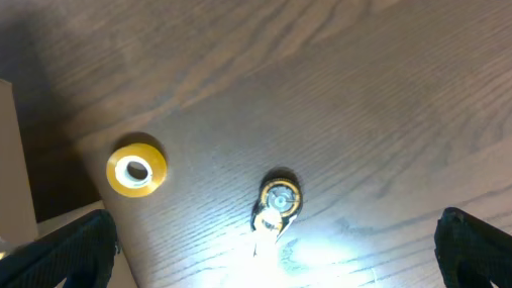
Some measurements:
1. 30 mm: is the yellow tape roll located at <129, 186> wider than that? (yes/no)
yes
